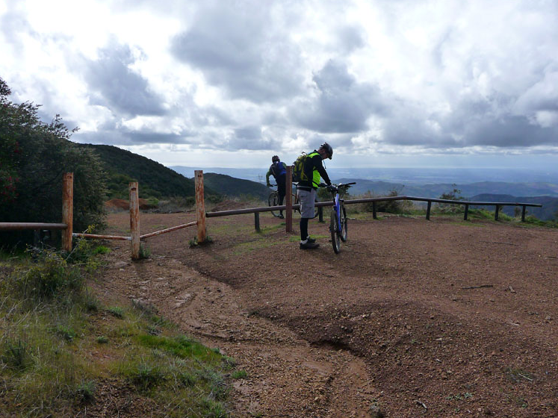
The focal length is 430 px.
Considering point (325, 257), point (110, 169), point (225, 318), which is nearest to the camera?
point (225, 318)

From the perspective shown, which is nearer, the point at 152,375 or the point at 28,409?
the point at 28,409

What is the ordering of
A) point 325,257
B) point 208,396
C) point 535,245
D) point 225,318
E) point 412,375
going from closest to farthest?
point 208,396, point 412,375, point 225,318, point 325,257, point 535,245

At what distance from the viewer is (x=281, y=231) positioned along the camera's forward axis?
10449 millimetres

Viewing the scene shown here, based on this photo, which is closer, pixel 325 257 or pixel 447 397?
pixel 447 397

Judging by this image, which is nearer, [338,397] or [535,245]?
[338,397]

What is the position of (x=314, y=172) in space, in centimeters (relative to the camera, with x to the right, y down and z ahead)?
(67, -70, 801)

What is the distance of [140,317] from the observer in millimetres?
4751

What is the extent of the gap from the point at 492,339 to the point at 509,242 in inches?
247

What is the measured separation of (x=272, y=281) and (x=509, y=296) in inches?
130

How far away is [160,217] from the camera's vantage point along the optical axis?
16020mm

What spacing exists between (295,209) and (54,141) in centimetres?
578

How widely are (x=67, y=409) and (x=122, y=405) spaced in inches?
14.6

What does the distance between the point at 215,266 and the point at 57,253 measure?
2.85 m

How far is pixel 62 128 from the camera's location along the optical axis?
10.2 meters

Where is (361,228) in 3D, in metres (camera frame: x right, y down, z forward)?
(2.13, 0.51, 11.10)

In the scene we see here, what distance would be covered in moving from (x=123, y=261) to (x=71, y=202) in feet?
5.13

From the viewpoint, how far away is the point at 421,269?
6993mm

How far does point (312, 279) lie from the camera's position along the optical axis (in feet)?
21.4

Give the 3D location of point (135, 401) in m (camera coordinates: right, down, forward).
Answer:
(-1.03, 1.38, 3.07)

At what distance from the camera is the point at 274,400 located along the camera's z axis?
358cm

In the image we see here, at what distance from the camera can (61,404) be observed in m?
2.75

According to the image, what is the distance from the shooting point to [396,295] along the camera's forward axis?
563 cm
